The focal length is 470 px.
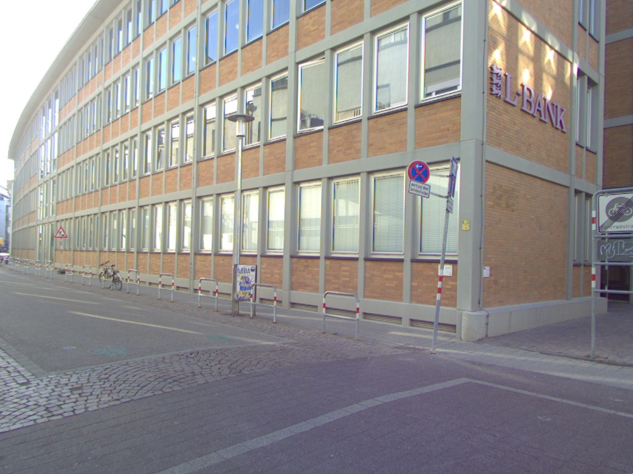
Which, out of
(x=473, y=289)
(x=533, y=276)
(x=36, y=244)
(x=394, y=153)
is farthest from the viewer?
(x=36, y=244)

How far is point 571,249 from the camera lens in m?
13.4

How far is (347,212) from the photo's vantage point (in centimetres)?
1195

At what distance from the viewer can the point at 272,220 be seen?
1379cm

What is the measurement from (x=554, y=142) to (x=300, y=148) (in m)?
6.28

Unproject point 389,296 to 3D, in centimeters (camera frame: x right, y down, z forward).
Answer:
(162, 129, 1082)

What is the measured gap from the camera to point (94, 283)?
1944cm

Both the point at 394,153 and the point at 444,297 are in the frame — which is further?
the point at 394,153

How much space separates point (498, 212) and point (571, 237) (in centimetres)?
415

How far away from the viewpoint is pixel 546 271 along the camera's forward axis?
12.2m

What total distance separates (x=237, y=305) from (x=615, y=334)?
26.5 ft

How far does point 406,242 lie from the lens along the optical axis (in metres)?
10.6

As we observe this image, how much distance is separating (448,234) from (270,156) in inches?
274

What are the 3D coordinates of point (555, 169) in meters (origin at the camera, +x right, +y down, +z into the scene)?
(5.78, -1.59, 12.43)

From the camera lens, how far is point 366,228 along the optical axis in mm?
11348

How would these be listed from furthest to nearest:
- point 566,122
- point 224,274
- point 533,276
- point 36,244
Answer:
point 36,244 > point 224,274 > point 566,122 > point 533,276

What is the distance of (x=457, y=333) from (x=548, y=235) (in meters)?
4.32

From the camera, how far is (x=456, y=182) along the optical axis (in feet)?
27.8

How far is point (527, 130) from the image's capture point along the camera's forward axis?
37.1 ft

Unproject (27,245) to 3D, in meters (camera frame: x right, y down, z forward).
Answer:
(-26.82, 0.79, 40.84)

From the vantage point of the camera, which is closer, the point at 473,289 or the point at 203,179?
the point at 473,289

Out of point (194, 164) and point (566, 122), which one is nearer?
point (566, 122)

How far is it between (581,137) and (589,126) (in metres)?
0.41
